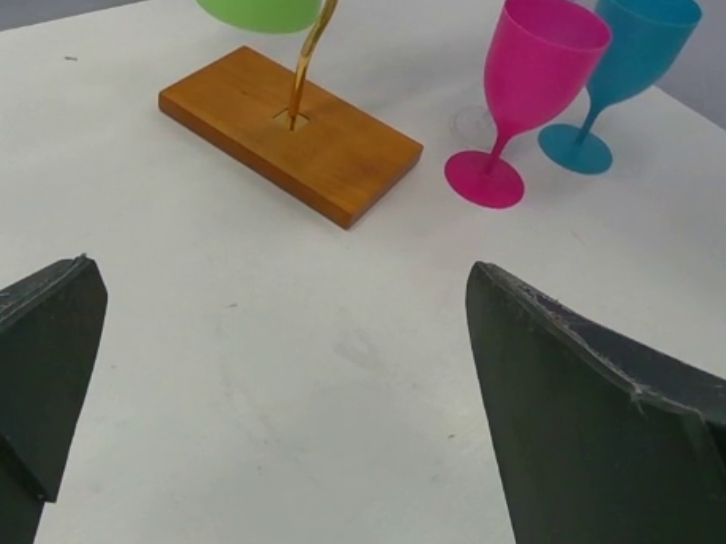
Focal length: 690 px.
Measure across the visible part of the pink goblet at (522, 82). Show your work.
True span ~ 18.3 cm
Endpoints: (460, 193), (569, 0)
Span in the image = sqrt((569 - 460)**2 + (193 - 0)**2) = 222 px
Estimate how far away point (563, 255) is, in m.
0.572
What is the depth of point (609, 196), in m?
0.638
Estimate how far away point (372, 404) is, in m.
0.447
